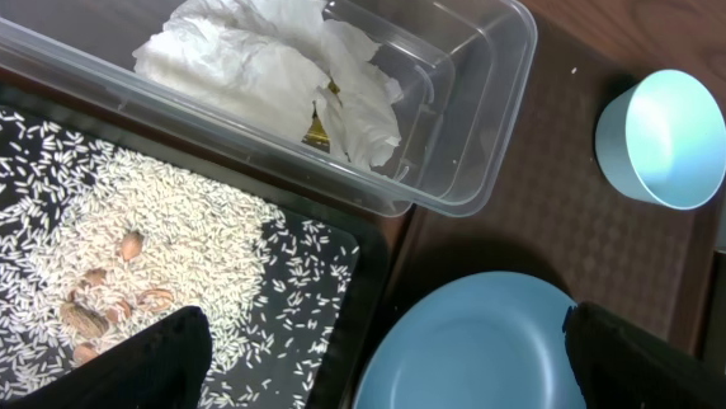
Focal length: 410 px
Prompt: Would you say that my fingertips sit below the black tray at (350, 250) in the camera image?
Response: yes

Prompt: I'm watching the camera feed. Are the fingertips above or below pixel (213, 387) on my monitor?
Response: above

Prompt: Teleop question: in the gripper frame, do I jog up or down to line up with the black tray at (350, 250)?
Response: down

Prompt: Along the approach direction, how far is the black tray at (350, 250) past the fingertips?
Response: 17.4 cm

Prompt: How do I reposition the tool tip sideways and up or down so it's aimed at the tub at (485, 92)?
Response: right 6.6 cm / up 0.6 cm

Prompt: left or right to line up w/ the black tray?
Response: left

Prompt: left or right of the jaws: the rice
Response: left

